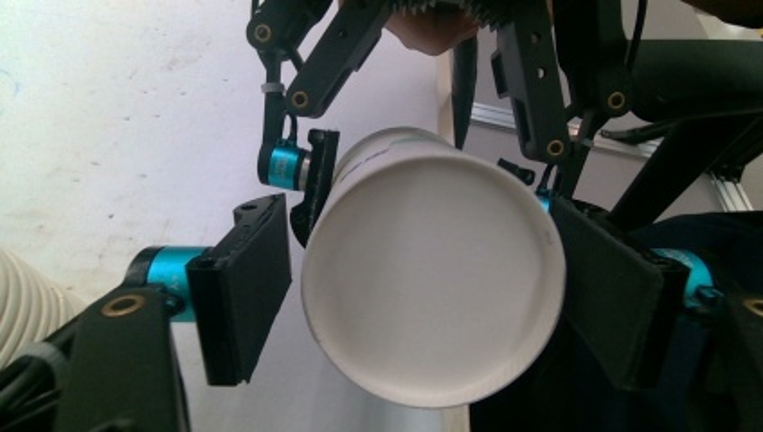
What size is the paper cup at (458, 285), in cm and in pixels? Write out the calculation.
Physical size ≈ 5.1 cm
Edges: (313, 229), (555, 323)
Size in the image = sqrt((555 - 313)^2 + (323 - 229)^2) = 260 px
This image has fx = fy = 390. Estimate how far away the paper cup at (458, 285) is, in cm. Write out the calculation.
Depth = focal length * physical size / size in the image = 390 * 5.1 / 260 = 7.6 cm
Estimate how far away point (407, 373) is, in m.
0.079
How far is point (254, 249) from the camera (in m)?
0.086
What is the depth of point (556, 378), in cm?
30.4
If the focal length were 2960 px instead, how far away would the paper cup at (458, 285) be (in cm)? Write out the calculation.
Depth = focal length * physical size / size in the image = 2960 * 5.1 / 260 = 58.1 cm
